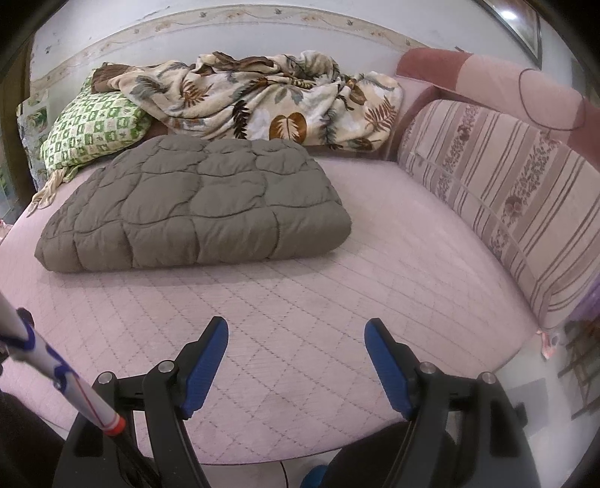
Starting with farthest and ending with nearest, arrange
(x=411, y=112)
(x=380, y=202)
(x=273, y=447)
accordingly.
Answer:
(x=411, y=112) → (x=380, y=202) → (x=273, y=447)

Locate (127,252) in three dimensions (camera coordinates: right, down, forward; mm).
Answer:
(-216, -8, 237)

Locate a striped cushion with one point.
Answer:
(506, 210)

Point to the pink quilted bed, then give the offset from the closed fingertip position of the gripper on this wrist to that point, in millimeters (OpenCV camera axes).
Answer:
[394,270], offset (147, -19, 202)

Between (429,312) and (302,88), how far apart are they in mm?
730

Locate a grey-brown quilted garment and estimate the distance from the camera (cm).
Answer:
(195, 207), 25.7 cm

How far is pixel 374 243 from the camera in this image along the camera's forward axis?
374mm

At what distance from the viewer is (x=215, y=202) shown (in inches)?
10.48

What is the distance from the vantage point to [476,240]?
1.408ft

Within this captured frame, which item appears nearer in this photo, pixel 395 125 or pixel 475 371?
pixel 475 371

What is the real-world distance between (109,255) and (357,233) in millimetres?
386

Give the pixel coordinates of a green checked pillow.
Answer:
(90, 131)

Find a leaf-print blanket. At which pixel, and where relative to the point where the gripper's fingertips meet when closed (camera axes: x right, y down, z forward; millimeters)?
(270,101), offset (-80, -503, 439)

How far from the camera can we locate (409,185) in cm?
60.1

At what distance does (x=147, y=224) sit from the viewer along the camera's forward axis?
0.762ft

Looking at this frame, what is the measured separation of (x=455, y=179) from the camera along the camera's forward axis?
0.499m

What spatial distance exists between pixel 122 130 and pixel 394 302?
760 millimetres

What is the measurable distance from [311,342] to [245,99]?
66.0 centimetres

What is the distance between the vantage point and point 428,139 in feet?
1.901

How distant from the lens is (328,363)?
0.221m

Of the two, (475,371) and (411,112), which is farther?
(411,112)

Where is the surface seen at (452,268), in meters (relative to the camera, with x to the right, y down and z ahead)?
(0.281, 0.016, 0.348)
